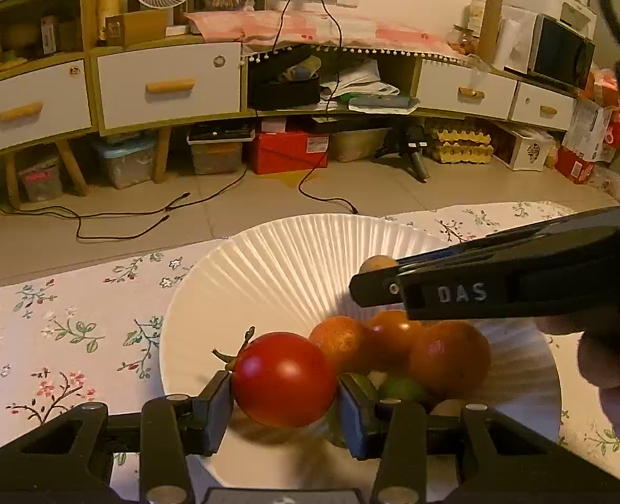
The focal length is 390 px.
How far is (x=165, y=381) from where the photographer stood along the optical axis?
145mm

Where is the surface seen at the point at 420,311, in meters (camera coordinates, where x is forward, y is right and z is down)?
(0.133, 0.039, 0.020)

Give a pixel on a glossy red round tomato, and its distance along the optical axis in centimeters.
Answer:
(283, 379), 12.6 centimeters

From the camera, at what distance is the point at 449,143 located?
1294 millimetres

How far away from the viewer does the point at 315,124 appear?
3.555ft

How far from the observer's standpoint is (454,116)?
1222 millimetres

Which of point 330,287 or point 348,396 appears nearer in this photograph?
point 348,396

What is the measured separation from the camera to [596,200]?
1401 millimetres

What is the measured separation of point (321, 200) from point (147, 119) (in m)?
0.498

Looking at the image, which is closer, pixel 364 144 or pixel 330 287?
pixel 330 287

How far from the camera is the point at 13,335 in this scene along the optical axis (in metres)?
0.197

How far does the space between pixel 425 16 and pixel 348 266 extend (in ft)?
4.589

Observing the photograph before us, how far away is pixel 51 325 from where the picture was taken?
0.209 metres

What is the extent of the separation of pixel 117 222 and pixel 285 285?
79.2cm

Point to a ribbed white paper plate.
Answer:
(295, 269)

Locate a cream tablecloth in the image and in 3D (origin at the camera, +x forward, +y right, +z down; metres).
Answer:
(6,332), at (0.199, -0.201, 0.048)

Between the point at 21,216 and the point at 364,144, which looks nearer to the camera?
the point at 21,216

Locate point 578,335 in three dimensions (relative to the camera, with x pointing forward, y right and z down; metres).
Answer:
(0.248, 0.210, 0.058)

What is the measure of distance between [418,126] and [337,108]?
29.7cm

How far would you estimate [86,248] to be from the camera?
0.790 metres
